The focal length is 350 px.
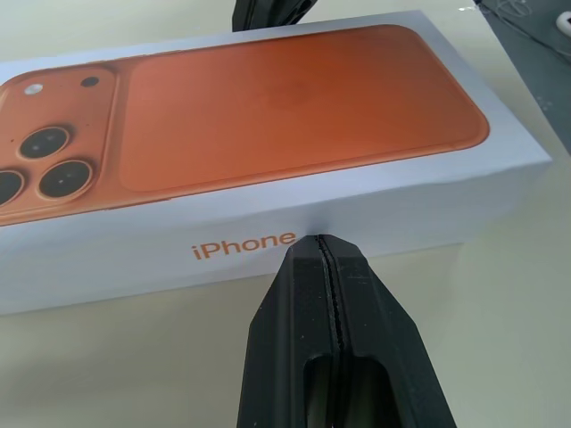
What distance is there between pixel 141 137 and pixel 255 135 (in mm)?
33

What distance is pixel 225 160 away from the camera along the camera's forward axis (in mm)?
94

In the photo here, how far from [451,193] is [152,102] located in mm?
93

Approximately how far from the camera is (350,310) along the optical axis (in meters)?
0.063

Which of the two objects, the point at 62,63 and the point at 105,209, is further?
the point at 62,63

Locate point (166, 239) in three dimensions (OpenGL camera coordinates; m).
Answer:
(-0.031, -0.006, -0.091)

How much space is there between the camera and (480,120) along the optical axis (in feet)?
0.329

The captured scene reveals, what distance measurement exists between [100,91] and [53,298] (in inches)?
2.70

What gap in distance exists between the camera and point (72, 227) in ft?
0.286

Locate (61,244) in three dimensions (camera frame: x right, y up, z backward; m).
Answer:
(-0.056, -0.007, -0.087)

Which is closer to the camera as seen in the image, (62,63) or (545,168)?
(545,168)

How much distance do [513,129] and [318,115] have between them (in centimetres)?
5.5

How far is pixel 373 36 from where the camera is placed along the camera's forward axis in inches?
5.08

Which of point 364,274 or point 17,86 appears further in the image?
point 17,86

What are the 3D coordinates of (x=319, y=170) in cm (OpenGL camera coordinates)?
(0.9, 1.2, -9.1)

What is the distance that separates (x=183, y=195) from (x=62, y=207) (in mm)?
33

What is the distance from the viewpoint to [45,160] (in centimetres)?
10.0

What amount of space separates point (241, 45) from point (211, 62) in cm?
1.4

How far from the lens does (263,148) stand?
0.316 feet

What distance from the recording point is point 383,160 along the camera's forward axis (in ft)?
0.303

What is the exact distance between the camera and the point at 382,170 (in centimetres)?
9.0
